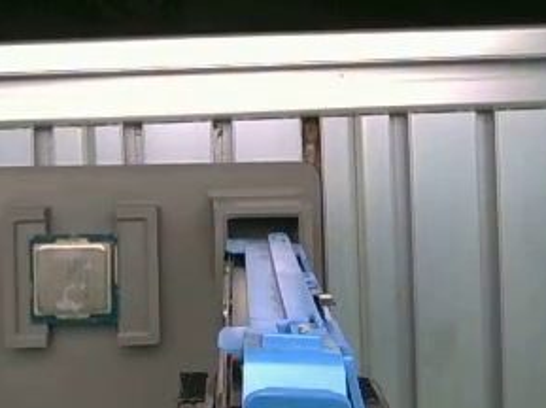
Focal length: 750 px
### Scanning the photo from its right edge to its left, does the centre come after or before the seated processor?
Before.

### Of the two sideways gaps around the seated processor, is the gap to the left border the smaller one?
Yes.

